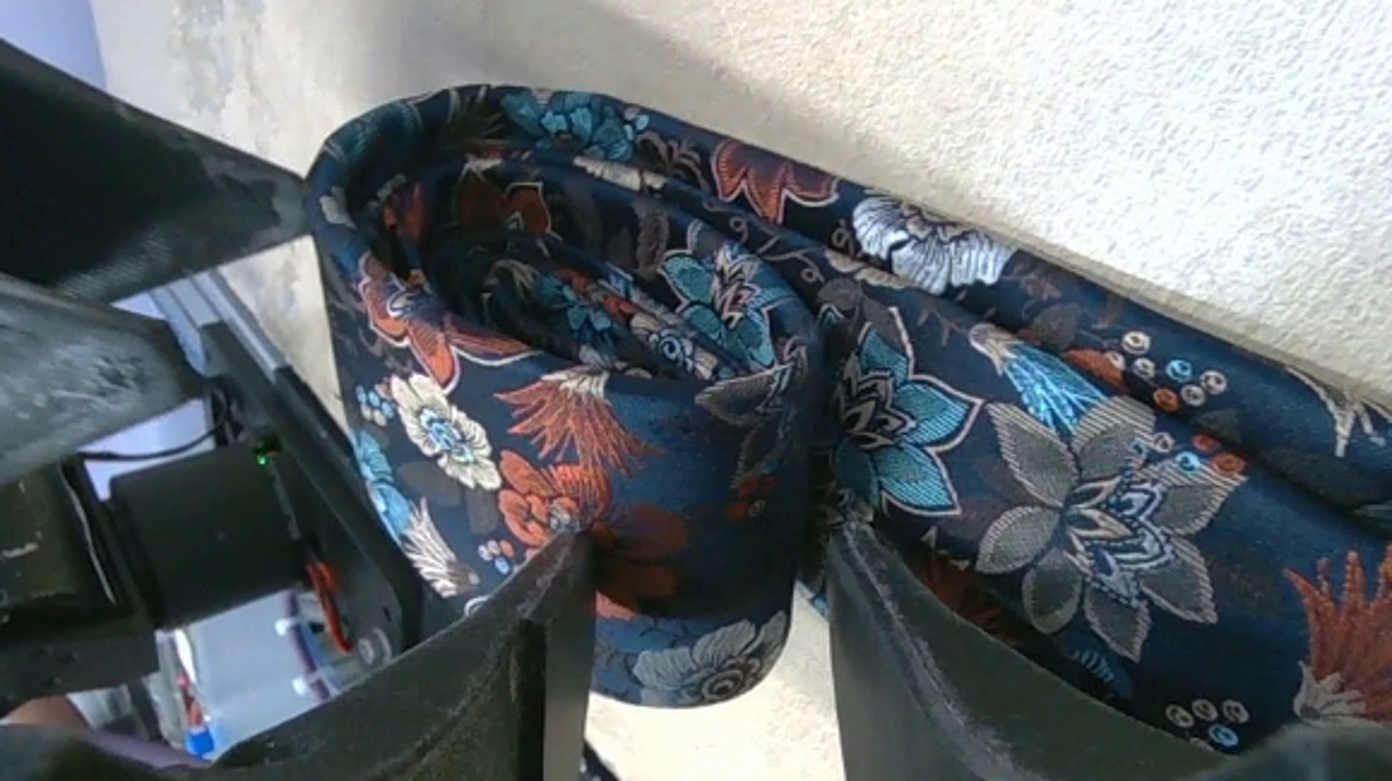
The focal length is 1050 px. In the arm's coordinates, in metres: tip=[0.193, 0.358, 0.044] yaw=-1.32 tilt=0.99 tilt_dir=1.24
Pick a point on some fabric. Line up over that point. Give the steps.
Fabric: pixel (691, 354)
Spot straight below the gripper: (710, 549)
Error right in the image ~ -0.022 m
Error up in the image ~ 0.021 m
Image right, in the arm's axes = (cos(yaw), sin(yaw)) = (cos(-1.32), sin(-1.32)) = (0.248, -0.969)
Image up, in the arm's axes = (-sin(yaw), cos(yaw)) = (0.969, 0.248)
Move = error right * image right + error up * image up = -0.022 * (0.248, -0.969) + 0.021 * (0.969, 0.248) = (0.015, 0.027) m
New position = tip + move = (0.193, 0.358) + (0.015, 0.027) = (0.208, 0.385) m
Length of the move = sqrt(0.015**2 + 0.027**2) = 0.031 m
Lined up already (within 0.02 m)? 0.031 >= 0.02, so no
